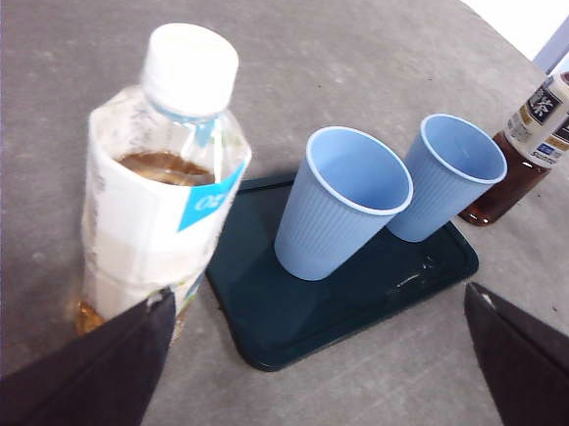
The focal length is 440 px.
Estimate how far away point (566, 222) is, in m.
0.585
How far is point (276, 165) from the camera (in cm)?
44.9
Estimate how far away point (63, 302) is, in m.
0.289
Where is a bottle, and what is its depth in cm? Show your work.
Pixel: (567, 107)
Edges: (517, 111), (562, 156)
Span in the image = √((562 − 517)² + (156 − 111)²) = 64 px
Real span ≈ 5.6 cm
Depth = focal length × real span / span in the image = 440 × 5.6 / 64 = 38.5 cm
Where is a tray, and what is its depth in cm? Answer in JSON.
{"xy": [284, 317], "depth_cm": 33.7}
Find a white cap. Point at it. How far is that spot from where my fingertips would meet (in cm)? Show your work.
Where the fingertips would meet: pixel (324, 298), depth ≈ 12.3 cm
White cap: pixel (190, 63), depth ≈ 14.9 cm
Forward = object depth − fingertip depth = 14.9 − 12.3 = 2.6 cm
Right of the fingertips ≈ -4.4 cm
Down from the fingertips ≈ -7.3 cm
Distance = √(forward² + right² + down²) = √(2.6² + (-4.4)² + (-7.3)²) = 8.9 cm
